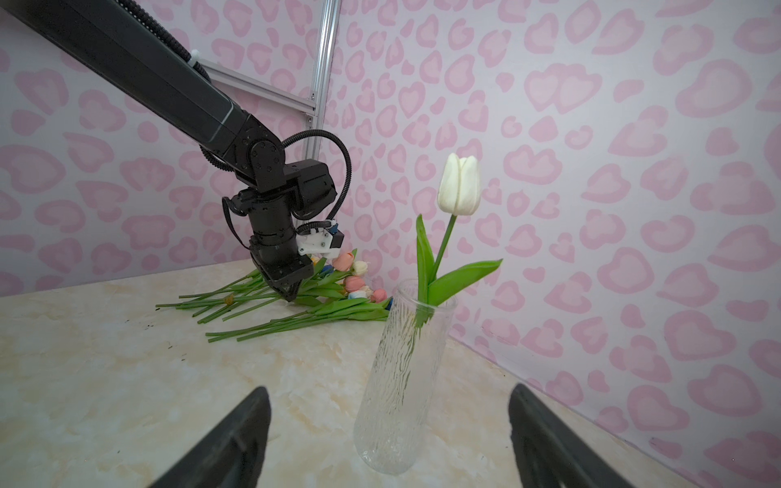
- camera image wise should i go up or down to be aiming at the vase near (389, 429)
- Down
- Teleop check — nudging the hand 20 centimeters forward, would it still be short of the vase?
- No
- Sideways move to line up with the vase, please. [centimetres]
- Right by 0.3 centimeters
